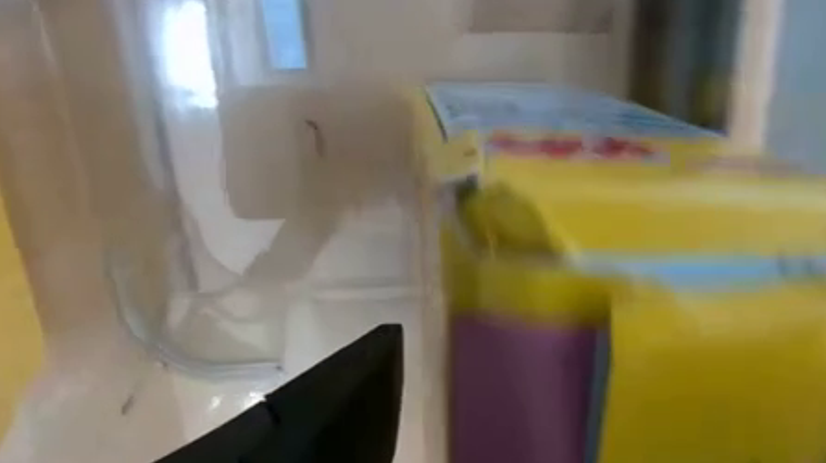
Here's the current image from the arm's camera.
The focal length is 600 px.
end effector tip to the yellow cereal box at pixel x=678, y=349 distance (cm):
6.3
